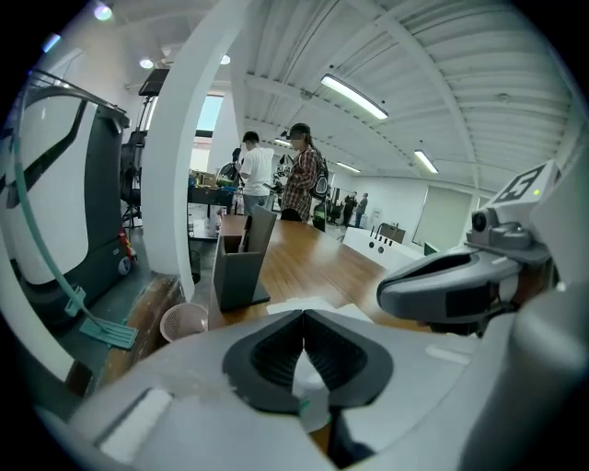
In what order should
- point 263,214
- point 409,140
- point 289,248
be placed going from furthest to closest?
point 409,140
point 289,248
point 263,214

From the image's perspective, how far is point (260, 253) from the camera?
196 millimetres

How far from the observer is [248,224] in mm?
243

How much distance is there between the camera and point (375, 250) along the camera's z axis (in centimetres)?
202.0

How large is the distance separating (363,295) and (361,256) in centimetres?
30.4

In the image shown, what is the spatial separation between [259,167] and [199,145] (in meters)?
5.419

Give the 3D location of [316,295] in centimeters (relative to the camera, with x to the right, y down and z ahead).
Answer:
(3.9, 12.3, 28.5)

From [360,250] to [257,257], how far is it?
7.928 feet

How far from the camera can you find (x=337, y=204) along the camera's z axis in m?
5.086

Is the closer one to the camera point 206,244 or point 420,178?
point 206,244

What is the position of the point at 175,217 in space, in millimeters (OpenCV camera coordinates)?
(-722, -124, 660)

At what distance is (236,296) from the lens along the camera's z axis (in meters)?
0.199

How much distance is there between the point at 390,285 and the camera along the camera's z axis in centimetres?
9.3

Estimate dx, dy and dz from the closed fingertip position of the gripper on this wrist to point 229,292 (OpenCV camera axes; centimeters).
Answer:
(-11.1, 2.8, 8.0)

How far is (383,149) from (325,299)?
436.8 centimetres

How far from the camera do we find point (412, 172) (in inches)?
134.19

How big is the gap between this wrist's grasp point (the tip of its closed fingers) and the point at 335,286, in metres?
0.246

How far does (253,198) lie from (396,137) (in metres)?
3.331

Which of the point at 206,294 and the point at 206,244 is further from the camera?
the point at 206,244

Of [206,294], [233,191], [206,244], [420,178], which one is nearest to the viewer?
[206,294]

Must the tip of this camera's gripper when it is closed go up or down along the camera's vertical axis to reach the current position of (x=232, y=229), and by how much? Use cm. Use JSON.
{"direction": "up", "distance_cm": 9.3}

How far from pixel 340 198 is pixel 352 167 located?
3.912ft

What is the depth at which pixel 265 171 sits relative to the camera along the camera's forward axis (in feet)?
5.588

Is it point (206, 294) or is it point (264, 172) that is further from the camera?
point (264, 172)

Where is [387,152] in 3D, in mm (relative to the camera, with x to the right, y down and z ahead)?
(2475, -2383, 3077)

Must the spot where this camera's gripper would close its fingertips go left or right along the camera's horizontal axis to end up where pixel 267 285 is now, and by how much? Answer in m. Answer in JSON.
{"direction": "left", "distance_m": 0.073}

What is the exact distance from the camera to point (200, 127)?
410.4cm
